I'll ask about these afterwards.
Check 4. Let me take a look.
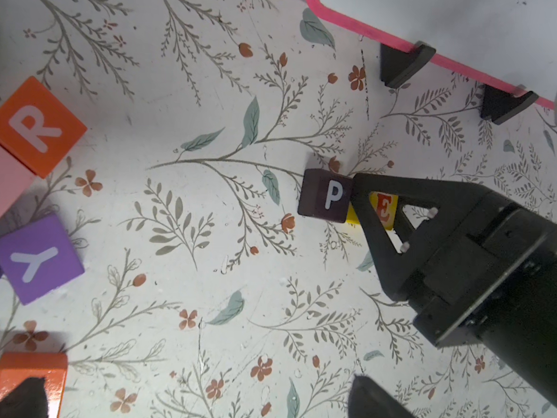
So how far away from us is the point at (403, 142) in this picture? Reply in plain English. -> It's about 11.2 inches away.
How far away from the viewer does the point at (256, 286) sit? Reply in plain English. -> Close to 8.4 inches.
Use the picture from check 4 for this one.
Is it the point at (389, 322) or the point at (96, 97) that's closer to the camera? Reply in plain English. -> I'd say the point at (96, 97).
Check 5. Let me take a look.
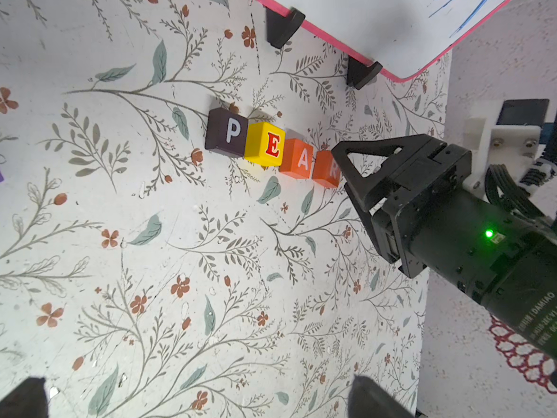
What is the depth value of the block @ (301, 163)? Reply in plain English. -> Its depth is about 12.4 inches.
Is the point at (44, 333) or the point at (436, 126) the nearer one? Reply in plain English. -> Going with the point at (44, 333).
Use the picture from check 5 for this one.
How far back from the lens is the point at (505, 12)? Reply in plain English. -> Depth: 26.2 inches.
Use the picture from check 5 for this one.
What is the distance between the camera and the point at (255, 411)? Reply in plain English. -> I'd say 12.5 inches.
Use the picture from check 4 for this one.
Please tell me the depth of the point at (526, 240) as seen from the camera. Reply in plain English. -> Roughly 6.2 inches from the viewpoint.
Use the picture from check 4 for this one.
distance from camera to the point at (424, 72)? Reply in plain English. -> Close to 11.5 inches.
